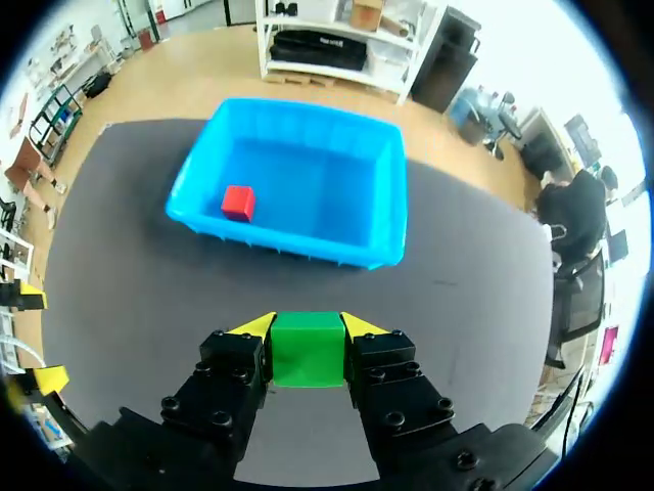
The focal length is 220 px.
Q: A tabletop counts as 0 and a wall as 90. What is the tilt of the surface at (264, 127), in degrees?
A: around 85 deg
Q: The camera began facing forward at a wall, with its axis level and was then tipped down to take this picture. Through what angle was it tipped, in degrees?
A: around 73 deg
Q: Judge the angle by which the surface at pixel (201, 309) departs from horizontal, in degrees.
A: around 0 deg
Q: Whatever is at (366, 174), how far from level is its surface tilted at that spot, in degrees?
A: around 3 deg
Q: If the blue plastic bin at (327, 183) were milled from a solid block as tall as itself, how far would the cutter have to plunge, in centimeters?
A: around 7 centimeters
